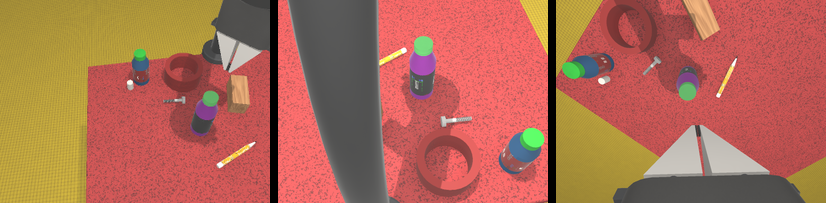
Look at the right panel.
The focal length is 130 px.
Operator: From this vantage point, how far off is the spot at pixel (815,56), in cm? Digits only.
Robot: 33.6
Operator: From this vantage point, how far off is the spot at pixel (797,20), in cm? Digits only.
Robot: 30.3
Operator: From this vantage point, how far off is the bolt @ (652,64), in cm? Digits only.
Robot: 32.6
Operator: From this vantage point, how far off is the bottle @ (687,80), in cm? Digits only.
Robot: 23.7
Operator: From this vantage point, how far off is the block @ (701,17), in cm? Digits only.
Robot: 26.1
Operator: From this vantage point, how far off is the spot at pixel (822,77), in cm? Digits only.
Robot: 35.9
